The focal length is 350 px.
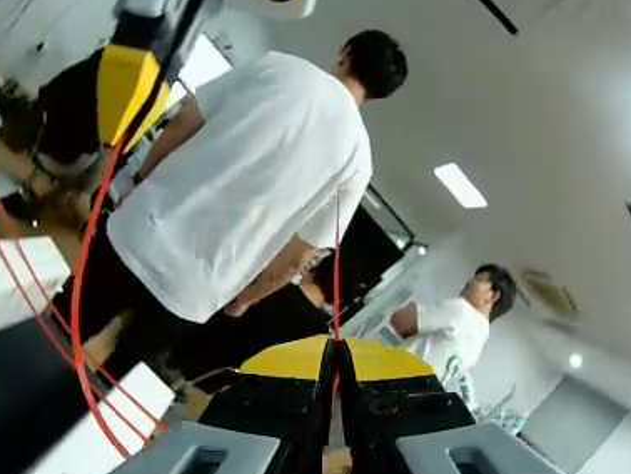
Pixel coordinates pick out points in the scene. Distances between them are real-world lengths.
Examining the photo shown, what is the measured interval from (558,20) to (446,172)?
2.526 metres

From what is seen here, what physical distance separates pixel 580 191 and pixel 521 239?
1334mm

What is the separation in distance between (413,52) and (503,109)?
0.890 m

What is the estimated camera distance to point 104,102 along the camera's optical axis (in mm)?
142

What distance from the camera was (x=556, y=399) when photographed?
13.954 ft

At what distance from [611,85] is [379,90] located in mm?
1263

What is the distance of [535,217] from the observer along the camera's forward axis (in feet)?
8.809

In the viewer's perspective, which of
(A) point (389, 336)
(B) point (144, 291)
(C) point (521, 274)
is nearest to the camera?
(B) point (144, 291)

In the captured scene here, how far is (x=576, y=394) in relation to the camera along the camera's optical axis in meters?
3.964

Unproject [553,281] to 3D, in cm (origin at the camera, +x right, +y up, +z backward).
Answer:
(250.6, -56.4, -312.3)

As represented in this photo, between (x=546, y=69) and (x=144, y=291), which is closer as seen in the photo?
(x=144, y=291)

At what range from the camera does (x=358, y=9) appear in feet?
8.414

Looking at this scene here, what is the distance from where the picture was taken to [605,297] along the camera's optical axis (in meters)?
2.388

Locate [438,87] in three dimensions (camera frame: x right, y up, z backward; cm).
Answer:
(99.9, 120.0, -255.4)

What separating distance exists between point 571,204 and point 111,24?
13.303 ft

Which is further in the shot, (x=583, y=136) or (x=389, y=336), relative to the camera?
(x=389, y=336)

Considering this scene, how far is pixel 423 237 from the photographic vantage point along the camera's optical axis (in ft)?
19.818

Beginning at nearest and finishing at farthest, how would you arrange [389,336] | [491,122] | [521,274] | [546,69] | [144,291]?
[144,291], [546,69], [491,122], [521,274], [389,336]

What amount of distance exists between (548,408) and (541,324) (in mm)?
1753

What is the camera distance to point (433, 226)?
17.676 feet

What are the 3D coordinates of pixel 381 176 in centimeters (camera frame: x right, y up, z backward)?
(112.3, 103.0, -585.9)

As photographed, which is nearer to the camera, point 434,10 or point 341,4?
point 434,10

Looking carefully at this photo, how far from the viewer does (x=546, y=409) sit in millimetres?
4292
